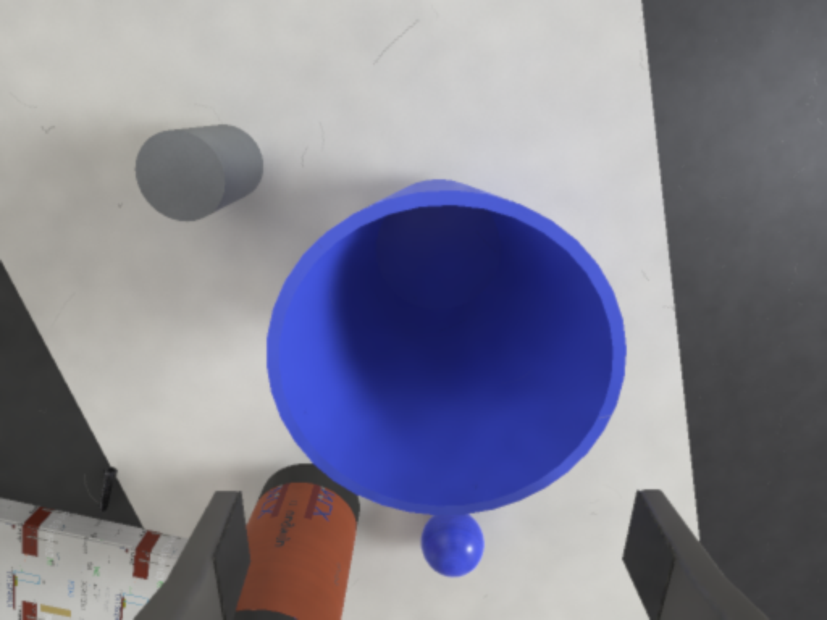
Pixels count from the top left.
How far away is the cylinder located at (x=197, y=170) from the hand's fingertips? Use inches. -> Estimated at 5.2 in.
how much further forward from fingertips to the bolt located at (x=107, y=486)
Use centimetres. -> Roughly 11.8 cm.
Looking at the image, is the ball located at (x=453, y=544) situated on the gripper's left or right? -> The ball located at (x=453, y=544)? right.
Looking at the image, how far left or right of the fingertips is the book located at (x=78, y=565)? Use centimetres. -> Approximately 17.5 cm to the left.
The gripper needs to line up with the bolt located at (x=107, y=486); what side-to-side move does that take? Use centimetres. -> Around 15.6 cm to the left.
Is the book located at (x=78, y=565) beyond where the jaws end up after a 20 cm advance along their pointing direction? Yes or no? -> No.
